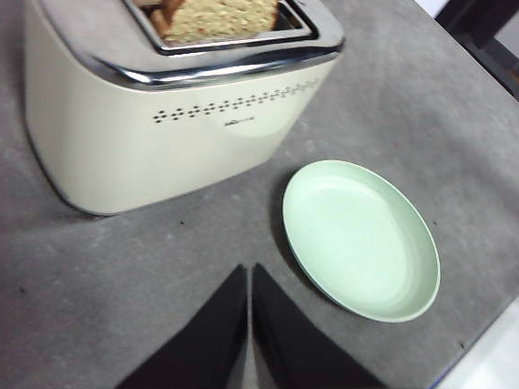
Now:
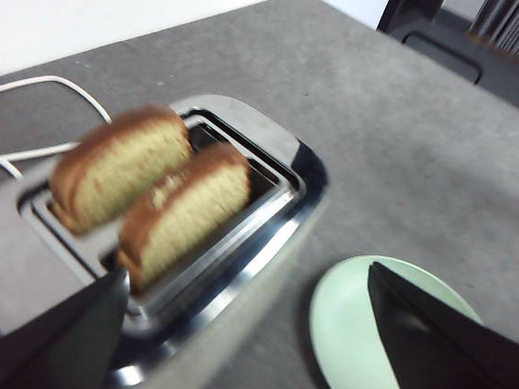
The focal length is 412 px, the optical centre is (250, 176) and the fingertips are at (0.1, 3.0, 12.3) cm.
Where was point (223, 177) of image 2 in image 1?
out of view
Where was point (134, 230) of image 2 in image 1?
out of view
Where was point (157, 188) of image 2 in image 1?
out of view
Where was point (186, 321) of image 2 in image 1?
[195, 71]
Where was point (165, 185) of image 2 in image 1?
out of view
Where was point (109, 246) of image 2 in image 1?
[149, 5]
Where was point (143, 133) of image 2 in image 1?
out of view
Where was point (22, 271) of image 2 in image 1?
out of view
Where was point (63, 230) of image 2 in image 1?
out of view
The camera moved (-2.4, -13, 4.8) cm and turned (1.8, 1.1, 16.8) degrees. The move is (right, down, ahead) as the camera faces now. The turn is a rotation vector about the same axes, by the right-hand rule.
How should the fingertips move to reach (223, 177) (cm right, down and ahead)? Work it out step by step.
Match in image 1: out of view, so can't triangulate
Estimated depth ~ 26.3 cm
Right of the camera = (x - centre x) * depth / focal length = (223 - 250) * 26.3 / 412 = -1.7 cm
Down from the camera = (y - centre y) * depth / focal length = (177 - 176) * 26.3 / 412 = 0.1 cm
Offset = (right, down, depth) - fingertips = (-1.7, 0.1, 26.3) - (0.1, 3.0, 12.3) = (-1.8, -2.9, 14.0) cm
Between the fingers? no
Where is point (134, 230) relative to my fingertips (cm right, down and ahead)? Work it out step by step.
Match in image 1: out of view, so can't triangulate
Estimated depth ~ 23.2 cm
Right of the camera = (x - centre x) * depth / focal length = (134 - 250) * 23.2 / 412 = -6.5 cm
Down from the camera = (y - centre y) * depth / focal length = (230 - 176) * 23.2 / 412 = 3.0 cm
Offset = (right, down, depth) - fingertips = (-6.5, 3.0, 23.2) - (0.1, 3.0, 12.3) = (-6.6, 0.0, 10.9) cm
Between the fingers? no
